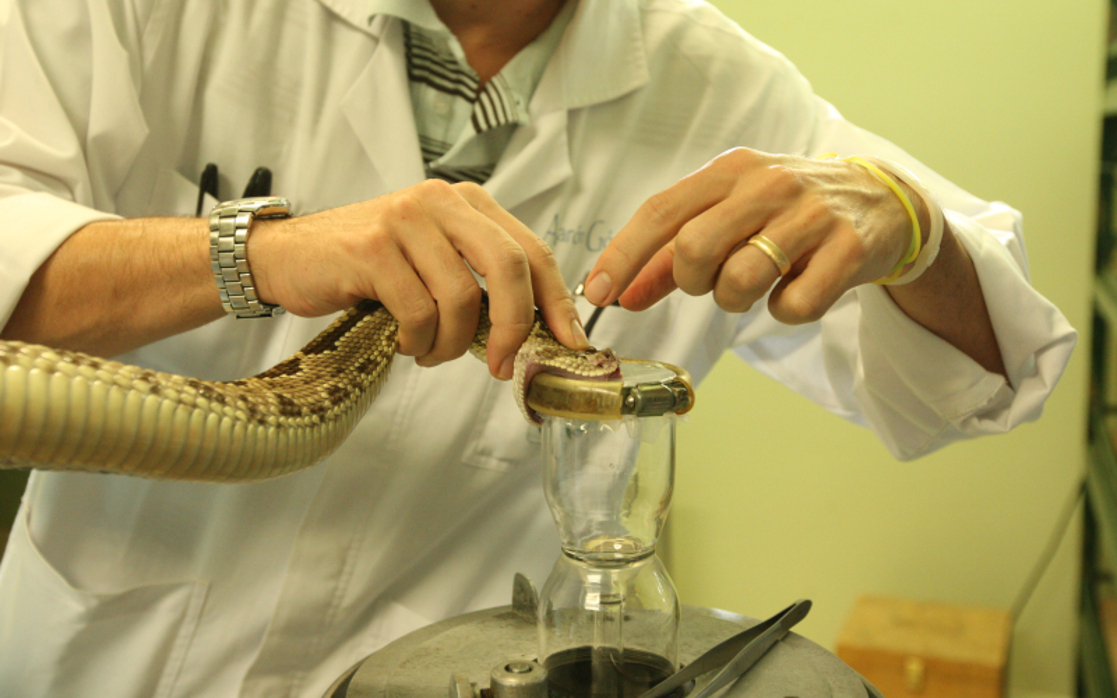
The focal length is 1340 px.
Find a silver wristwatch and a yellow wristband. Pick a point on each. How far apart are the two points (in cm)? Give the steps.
Silver wristwatch: pixel (236, 253), depth ≈ 67.9 cm
Yellow wristband: pixel (906, 205), depth ≈ 72.0 cm
Gap across the image ≈ 35.3 cm
Depth gap = 72.0 − 67.9 = 4.1 cm
Distance = √(gap across the image² + depth gap²) = √(35.3² + 4.1²) = 35.5 cm
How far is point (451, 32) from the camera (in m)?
0.886
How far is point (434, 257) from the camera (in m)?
0.656
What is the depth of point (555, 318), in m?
0.670
